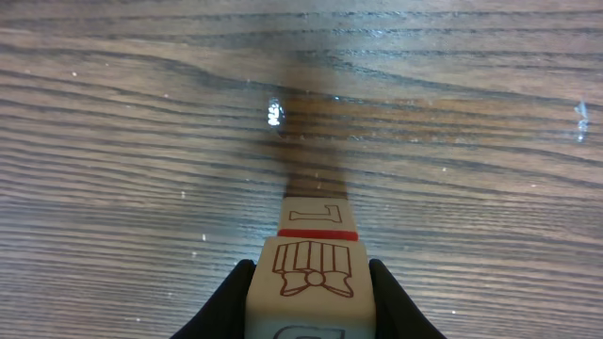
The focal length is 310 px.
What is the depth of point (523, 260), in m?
0.144
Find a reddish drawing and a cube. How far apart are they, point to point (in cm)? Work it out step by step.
Reddish drawing: pixel (313, 264), depth: about 8.5 cm
Cube: pixel (311, 301), depth: about 7.3 cm
Offset in the image plane: about 0.5 cm
Depth offset = 8.5 - 7.3 = 1.2 cm
Total distance = sqrt(offset in the image plane^2 + depth offset^2) = sqrt(0.5^2 + 1.2^2) = 1.3 cm
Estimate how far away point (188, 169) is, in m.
0.134
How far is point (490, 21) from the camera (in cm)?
11.6
